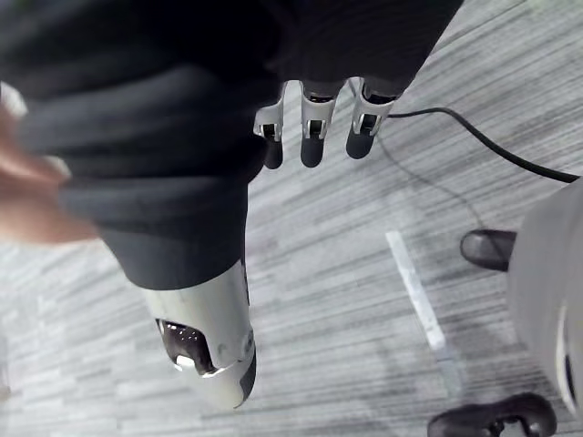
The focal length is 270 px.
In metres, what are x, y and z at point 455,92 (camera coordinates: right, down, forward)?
(0.333, -0.267, 0.540)

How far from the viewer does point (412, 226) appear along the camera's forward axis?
1.791 ft

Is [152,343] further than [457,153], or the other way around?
[152,343]

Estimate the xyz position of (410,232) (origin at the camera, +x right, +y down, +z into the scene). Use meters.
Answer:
(0.248, 0.008, 0.546)

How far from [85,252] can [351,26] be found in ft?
4.276

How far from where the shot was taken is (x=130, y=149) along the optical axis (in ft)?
0.133

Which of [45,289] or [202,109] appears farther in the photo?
[45,289]

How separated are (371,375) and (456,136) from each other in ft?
1.618

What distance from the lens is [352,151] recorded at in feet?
0.593

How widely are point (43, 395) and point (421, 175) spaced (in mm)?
1571

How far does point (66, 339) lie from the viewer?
3.461 feet

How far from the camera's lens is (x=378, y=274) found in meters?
0.561

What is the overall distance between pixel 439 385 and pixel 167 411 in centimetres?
71.4

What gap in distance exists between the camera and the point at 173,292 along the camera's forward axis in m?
0.056

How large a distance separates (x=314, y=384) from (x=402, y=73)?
0.643m

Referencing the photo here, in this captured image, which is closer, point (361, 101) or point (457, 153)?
point (361, 101)

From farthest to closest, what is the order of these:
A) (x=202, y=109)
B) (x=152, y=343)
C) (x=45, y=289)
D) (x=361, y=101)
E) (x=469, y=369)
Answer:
(x=45, y=289)
(x=152, y=343)
(x=469, y=369)
(x=361, y=101)
(x=202, y=109)

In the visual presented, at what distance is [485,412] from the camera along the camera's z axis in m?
0.446

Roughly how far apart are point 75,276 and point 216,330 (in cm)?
131.6

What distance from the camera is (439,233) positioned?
52.3cm

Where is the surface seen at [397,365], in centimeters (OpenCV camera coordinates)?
(21.3, 26.0, 52.1)

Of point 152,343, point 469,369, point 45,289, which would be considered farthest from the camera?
point 45,289

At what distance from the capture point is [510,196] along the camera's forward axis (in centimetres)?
47.8
